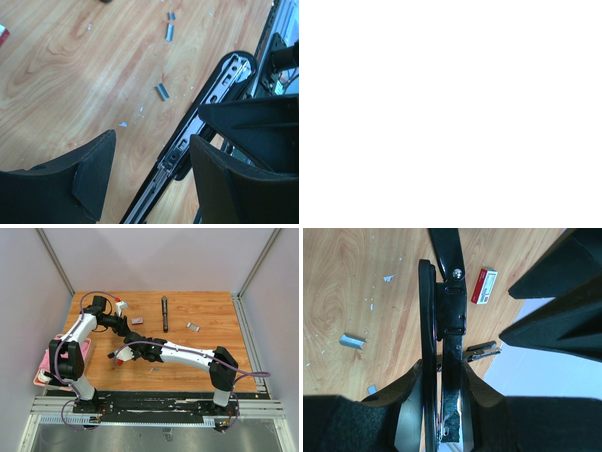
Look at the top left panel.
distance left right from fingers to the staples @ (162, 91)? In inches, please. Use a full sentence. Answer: Measured left/right from the fingertips, the staples @ (162, 91) sits 0.6 inches to the right.
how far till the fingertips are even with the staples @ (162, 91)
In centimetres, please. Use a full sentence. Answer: The fingertips would come level with the staples @ (162, 91) after a forward move of 16.6 centimetres.
